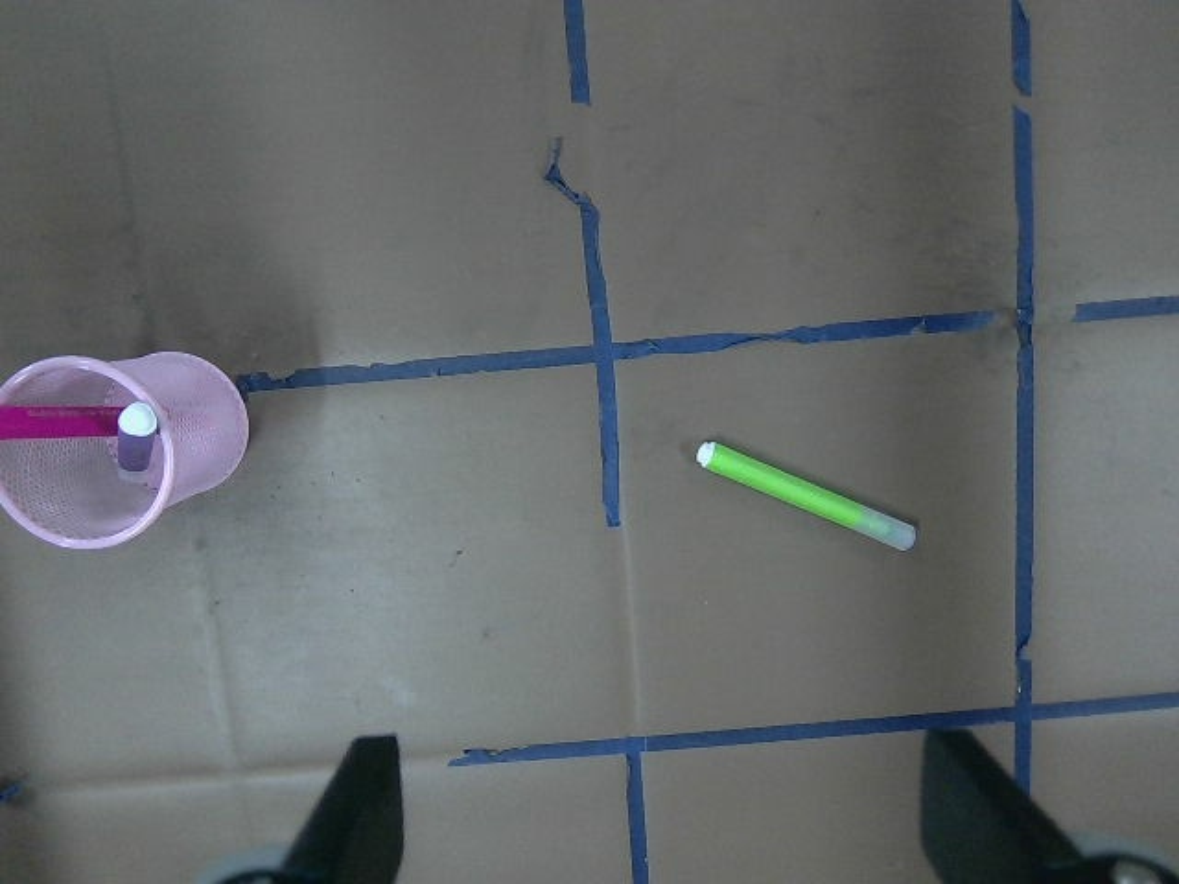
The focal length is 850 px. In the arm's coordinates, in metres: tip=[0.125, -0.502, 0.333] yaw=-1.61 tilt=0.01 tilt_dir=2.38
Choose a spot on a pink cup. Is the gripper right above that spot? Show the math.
Pink cup: at (63, 488)
Going straight down, the gripper lands at: (621, 483)
Offset right in the image ≈ -0.281 m
Offset up in the image ≈ 0.011 m
Image right, in the arm's axes = (cos(yaw), sin(yaw)) = (cos(-1.61), sin(-1.61)) = (-0.039, -0.999)
Image up, in the arm's axes = (-sin(yaw), cos(yaw)) = (0.999, -0.039)
Move = offset right · image right + offset up · image up = -0.281 · (-0.039, -0.999) + 0.011 · (0.999, -0.039) = (0.022, 0.280) m
New position = tip + move = (0.125, -0.502) + (0.022, 0.280) = (0.147, -0.222) m
Distance to move = √(0.022² + 0.280²) = 0.281 m
Lined up (within 0.02 m)? 0.281 ≥ 0.02, so no
